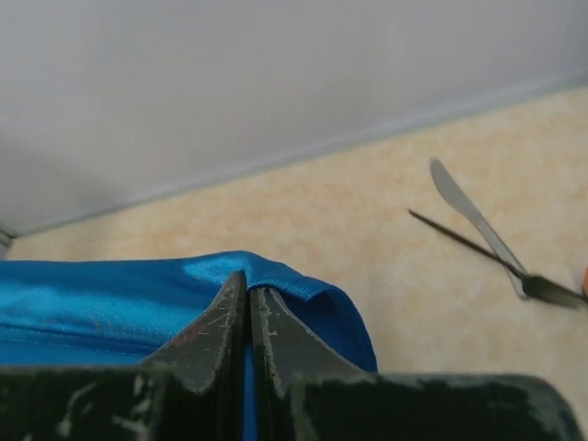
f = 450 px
the point at column 143, row 257/the point at column 251, row 299 farther from lens: the point at column 143, row 257
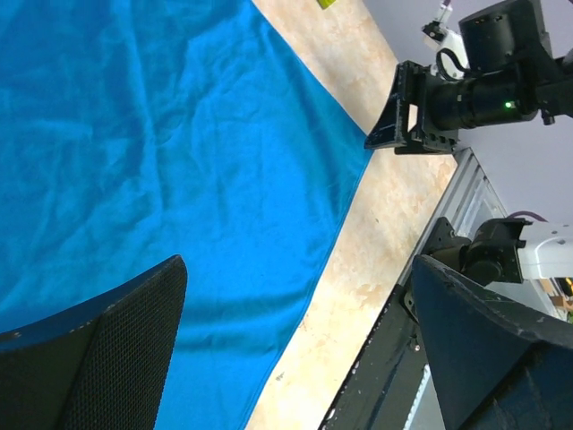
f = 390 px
the point at column 453, row 38/the point at column 395, row 241 farther from lens: the point at column 395, row 241
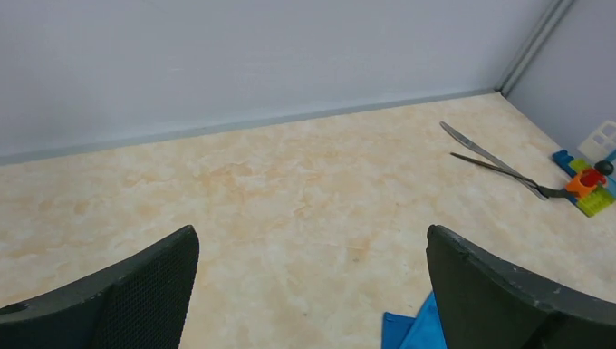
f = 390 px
the point at column 263, row 133/the point at column 294, row 240 farther from lens: the point at column 263, row 133
